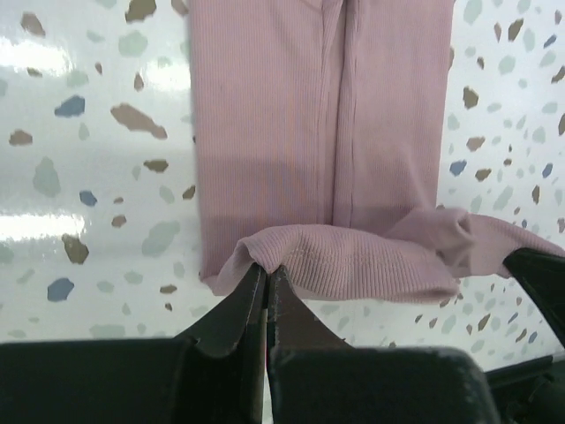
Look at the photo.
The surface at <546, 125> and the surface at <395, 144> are 0.177 m apart.
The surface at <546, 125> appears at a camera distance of 0.323 m.
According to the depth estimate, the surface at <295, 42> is 0.216 m from the camera.
